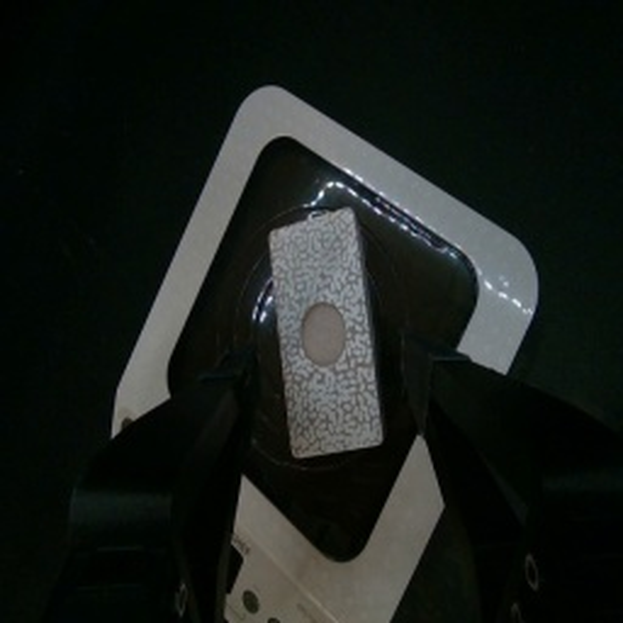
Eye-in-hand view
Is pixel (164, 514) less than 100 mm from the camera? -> yes
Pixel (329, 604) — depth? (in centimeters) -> 17.1 cm, roughly.
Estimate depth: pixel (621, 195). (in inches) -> It's about 6.6 in away.
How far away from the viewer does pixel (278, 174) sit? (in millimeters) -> Estimated at 206 mm.
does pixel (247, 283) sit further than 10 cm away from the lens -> yes
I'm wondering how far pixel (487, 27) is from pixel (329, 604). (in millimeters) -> Close to 223 mm.
